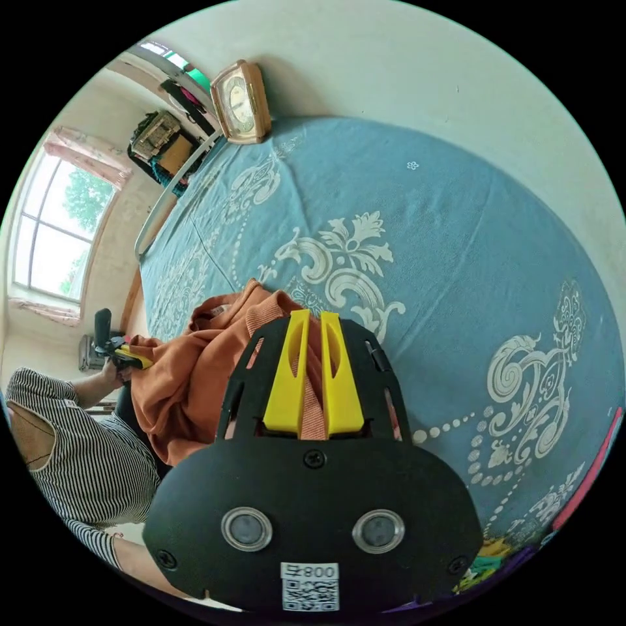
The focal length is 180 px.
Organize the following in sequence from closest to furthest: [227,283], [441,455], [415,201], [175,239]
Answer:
[441,455] < [415,201] < [227,283] < [175,239]

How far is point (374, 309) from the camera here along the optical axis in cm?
28.5

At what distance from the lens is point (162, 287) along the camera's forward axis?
0.65 meters

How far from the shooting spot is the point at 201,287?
0.50 m

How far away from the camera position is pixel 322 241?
0.34 meters

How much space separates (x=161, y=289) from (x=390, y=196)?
3.007ft

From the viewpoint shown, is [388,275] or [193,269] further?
[193,269]

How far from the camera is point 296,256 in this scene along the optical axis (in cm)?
36.4

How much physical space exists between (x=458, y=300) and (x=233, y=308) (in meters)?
0.42

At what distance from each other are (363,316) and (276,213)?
339 millimetres

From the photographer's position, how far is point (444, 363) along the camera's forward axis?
0.23 m

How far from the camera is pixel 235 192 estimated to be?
528 mm

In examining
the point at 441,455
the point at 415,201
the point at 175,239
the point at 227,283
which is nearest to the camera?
the point at 441,455

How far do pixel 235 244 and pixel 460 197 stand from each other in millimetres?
547

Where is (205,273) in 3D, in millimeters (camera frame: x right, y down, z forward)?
(-339, -138, 500)

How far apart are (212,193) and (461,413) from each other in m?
1.04

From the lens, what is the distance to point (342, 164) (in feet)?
1.17

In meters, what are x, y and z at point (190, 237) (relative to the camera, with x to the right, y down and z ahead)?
(-0.511, -0.329, 0.605)

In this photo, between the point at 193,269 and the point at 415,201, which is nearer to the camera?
the point at 415,201

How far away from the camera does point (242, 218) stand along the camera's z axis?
471 mm

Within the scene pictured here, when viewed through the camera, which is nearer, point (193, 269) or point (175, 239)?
point (193, 269)

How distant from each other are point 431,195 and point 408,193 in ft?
0.15

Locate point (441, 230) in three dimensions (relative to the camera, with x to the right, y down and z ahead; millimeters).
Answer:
(217, -150, 249)
